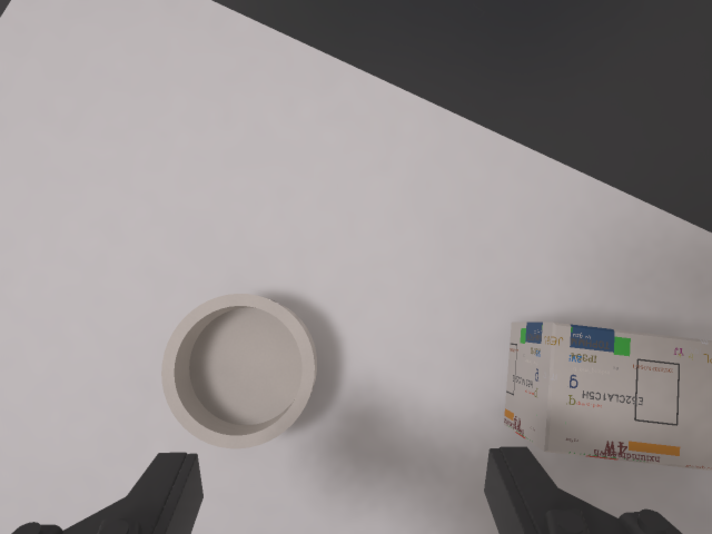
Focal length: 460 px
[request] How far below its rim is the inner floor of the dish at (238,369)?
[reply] 1.5 cm
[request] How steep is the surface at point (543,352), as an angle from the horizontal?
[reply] 90 degrees
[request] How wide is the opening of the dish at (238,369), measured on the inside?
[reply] 4.4 cm
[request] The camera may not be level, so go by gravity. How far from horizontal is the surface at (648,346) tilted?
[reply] 0 degrees
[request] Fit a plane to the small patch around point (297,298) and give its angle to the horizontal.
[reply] 0 degrees
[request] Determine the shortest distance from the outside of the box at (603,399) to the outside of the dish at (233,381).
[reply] 7.3 cm
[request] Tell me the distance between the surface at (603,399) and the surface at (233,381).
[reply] 12.6 cm
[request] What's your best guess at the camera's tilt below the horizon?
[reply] 83 degrees
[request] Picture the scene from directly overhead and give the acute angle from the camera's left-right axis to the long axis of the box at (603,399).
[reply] 7 degrees
